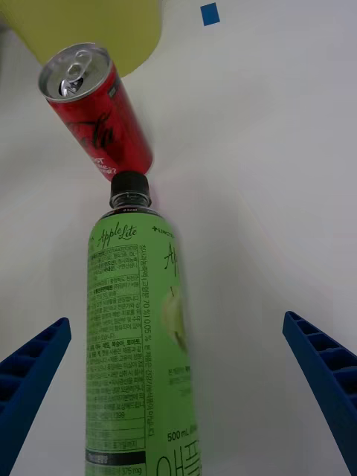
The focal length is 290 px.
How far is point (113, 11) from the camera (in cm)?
27.5
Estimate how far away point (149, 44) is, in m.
0.329
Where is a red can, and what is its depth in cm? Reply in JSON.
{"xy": [97, 111], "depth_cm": 19.5}
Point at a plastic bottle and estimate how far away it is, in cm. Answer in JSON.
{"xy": [137, 335], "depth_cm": 16.1}
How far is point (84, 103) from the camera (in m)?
0.187
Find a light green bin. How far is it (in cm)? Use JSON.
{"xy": [97, 27], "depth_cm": 27.8}
